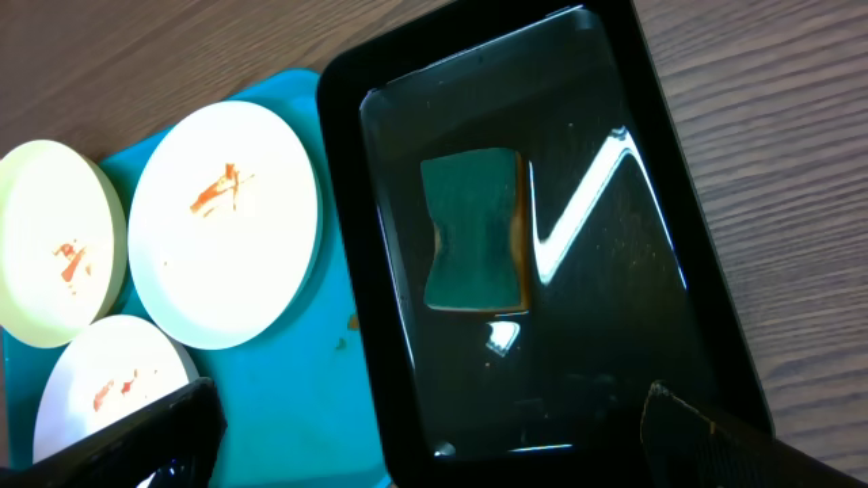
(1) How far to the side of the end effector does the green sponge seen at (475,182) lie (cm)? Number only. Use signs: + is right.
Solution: +2.5
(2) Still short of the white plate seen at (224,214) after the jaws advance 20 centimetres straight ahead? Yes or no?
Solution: Yes
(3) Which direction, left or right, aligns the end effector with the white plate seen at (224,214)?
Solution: left
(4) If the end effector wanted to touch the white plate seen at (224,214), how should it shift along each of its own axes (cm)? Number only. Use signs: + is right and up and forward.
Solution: [-16.6, -5.4, +25.5]
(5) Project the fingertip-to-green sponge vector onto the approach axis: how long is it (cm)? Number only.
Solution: 17.2
